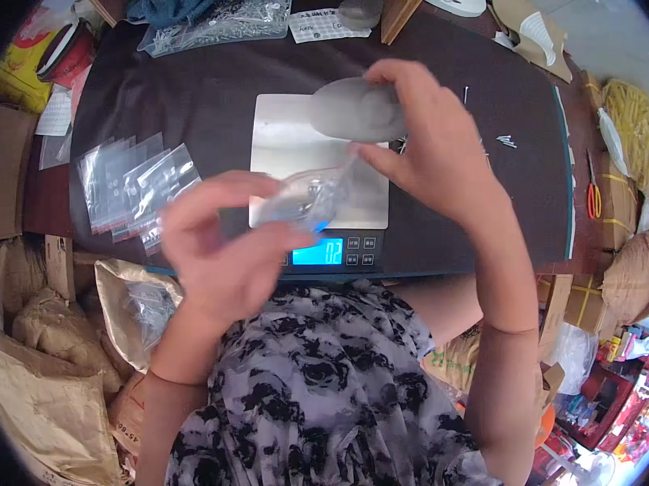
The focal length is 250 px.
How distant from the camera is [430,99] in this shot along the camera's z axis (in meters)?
0.127

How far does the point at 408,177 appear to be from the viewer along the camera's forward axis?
166 mm

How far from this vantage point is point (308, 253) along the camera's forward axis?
11.93 inches

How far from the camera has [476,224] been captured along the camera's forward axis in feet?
0.515

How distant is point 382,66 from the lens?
0.455 ft

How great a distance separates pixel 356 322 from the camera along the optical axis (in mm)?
336

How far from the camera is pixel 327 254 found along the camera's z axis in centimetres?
30.4

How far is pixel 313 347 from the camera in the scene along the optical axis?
0.294 m

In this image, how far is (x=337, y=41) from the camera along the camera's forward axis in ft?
0.910
